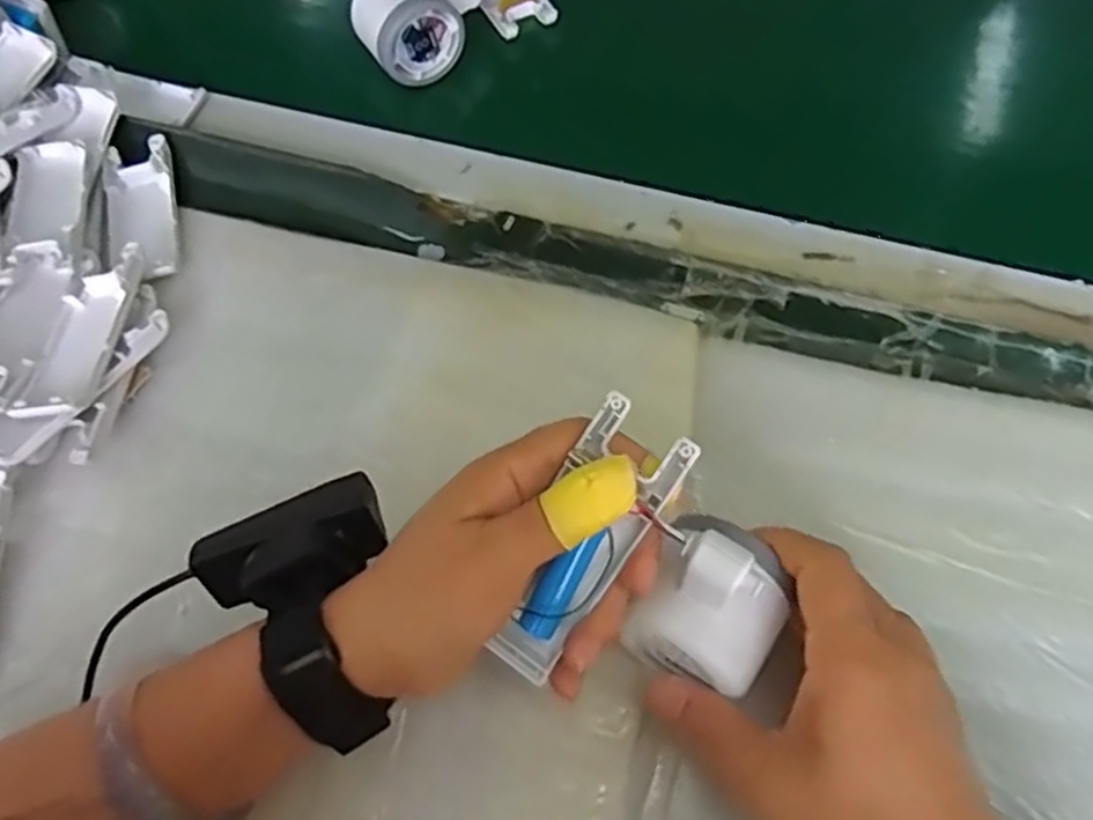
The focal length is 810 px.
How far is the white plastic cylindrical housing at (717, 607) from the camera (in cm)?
30.5
